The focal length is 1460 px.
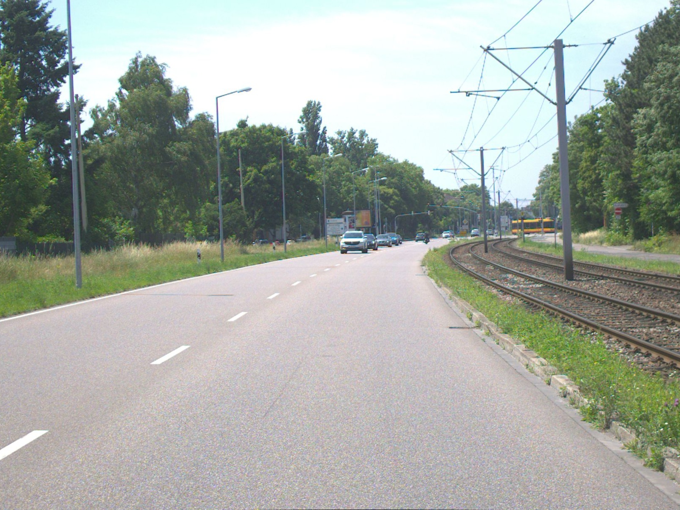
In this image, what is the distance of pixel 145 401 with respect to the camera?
45.1 ft

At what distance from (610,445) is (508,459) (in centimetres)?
122

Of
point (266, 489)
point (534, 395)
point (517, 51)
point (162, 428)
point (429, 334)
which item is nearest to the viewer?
point (266, 489)

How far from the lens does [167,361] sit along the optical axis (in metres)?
18.3

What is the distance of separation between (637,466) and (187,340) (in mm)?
12795

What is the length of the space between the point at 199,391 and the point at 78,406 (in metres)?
1.65

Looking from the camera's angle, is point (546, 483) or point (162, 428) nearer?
point (546, 483)

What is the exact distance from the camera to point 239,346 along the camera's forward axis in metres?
20.9

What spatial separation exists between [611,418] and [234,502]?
4.02 metres

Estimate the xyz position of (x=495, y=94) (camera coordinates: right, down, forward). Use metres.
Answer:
(4.81, -4.92, 44.84)

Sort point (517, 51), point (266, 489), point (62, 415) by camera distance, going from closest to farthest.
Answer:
point (266, 489), point (62, 415), point (517, 51)

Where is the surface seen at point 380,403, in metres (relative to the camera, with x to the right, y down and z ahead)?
(0.38, 1.39, 13.74)

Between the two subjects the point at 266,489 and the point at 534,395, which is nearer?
the point at 266,489

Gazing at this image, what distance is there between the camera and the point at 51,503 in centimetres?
852

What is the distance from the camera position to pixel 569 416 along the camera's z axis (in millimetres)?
12831

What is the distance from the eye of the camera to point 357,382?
51.8ft

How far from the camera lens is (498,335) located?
23125 mm

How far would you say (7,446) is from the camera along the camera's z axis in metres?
10.9

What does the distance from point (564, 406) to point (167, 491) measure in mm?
5713

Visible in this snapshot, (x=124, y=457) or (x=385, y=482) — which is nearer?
(x=385, y=482)

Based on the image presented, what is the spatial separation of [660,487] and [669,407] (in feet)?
8.77

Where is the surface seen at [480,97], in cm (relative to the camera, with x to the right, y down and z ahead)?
(434, -480, 4474)

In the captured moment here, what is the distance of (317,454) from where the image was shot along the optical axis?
10.4 metres
